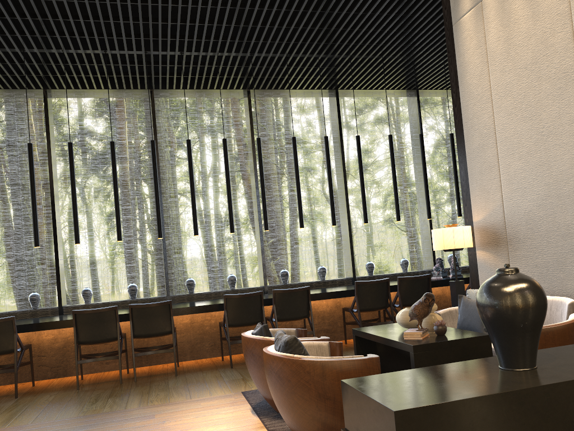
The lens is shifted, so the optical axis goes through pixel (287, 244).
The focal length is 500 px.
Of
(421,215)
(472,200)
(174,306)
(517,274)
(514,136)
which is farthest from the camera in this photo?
(421,215)

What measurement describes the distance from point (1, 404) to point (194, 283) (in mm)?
3238

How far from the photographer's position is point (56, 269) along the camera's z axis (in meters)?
7.08

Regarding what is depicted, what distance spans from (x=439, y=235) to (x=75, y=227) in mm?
4254

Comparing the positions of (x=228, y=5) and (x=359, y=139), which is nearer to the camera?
(x=228, y=5)

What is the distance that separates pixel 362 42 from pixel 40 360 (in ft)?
18.9

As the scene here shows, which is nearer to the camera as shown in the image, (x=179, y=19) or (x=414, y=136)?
(x=179, y=19)

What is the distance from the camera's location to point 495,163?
15.1 feet

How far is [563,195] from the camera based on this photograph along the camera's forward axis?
387cm

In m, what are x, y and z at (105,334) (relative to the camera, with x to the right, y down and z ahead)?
(-1.97, 0.97, 5.37)

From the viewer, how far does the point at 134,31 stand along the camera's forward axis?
619 centimetres

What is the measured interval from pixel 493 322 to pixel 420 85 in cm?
701

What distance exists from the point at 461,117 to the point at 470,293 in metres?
1.85

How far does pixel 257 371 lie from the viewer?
3.64 meters

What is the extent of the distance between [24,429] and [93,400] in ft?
2.55

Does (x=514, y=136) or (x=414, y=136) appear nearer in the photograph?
(x=514, y=136)

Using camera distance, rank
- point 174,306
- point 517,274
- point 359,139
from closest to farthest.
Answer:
point 517,274 < point 174,306 < point 359,139

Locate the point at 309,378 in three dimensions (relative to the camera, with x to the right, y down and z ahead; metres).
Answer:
(0.12, 0.72, 2.69)

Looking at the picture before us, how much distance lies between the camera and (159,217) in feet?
20.7

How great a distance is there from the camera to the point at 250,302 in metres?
5.74

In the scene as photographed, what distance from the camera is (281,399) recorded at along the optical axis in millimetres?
2841

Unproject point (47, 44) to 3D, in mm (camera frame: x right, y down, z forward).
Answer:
(-3053, -2555, 6337)

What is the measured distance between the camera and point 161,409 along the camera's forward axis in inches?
162
